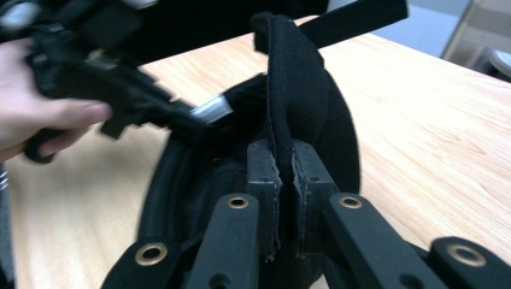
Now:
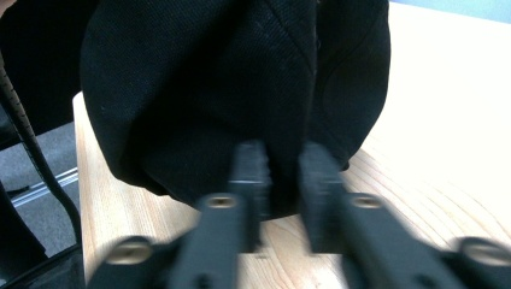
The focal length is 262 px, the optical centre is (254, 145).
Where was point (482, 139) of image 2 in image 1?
[423, 175]
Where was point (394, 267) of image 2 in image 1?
on the gripper
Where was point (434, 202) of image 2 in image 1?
hidden
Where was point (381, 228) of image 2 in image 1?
on the gripper
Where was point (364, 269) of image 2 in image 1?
on the gripper
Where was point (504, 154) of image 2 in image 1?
[440, 191]
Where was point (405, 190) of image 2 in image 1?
hidden
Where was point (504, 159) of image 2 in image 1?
[440, 196]
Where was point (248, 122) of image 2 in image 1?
moved
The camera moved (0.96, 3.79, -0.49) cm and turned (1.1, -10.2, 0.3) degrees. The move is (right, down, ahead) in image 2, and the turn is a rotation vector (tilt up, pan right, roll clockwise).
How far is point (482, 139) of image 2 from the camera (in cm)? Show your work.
Match in image 1: (423, 175)
Lens distortion: small
Corrected for the turn = (423, 175) rotated by (-1.1, 10.2, -0.3) degrees = (499, 184)
Disparity in y = 184 - 139 = 45 px
Pixels from centre = 184 - 145 = 39 px
Depth = (focal length * move down - pixels from centre * move ahead) / disparity = (262 * 3.79 - 39 * (-0.49)) / 45 = (992.98 - (-19.11)) / 45 = 1012.09 / 45 = 22.5 cm
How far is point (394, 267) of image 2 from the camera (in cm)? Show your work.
Match in image 1: it moves with the camera, so can't triangulate
Estimated depth ~ 4.9 cm
